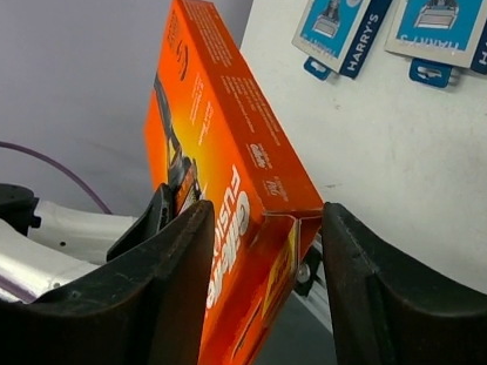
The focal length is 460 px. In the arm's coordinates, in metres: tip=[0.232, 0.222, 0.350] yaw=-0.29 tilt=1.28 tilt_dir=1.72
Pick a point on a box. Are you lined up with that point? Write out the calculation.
Box: pixel (217, 143)
Where the gripper would land, going straight down: (259, 199)
Offset right in the image ≈ -0.033 m
Offset up in the image ≈ 0.024 m
Image right, in the arm's axes = (cos(yaw), sin(yaw)) = (cos(-0.29), sin(-0.29)) = (0.958, -0.286)
Image up, in the arm's axes = (-sin(yaw), cos(yaw)) = (0.286, 0.958)
Move = offset right × image right + offset up × image up = -0.033 × (0.958, -0.286) + 0.024 × (0.286, 0.958) = (-0.025, 0.032) m
Target = tip + move = (0.232, 0.222) + (-0.025, 0.032) = (0.207, 0.254) m
Length of the move = √((-0.025)² + 0.032²) = 0.041 m
Lined up (within 0.02 m)? 0.041 ≥ 0.02, so no
